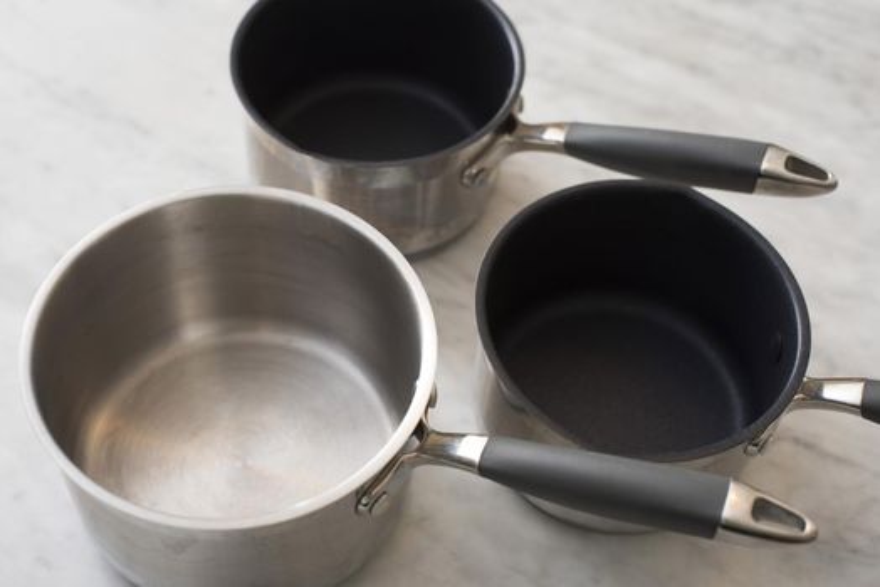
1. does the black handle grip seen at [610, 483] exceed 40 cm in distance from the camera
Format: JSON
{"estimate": true}
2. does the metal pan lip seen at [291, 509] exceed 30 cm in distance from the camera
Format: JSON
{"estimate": true}
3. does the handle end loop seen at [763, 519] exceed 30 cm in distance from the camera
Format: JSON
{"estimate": true}
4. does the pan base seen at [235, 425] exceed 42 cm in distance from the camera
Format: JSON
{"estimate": true}
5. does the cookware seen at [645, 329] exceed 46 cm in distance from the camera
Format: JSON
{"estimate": true}
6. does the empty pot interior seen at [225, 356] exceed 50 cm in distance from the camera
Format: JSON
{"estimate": true}
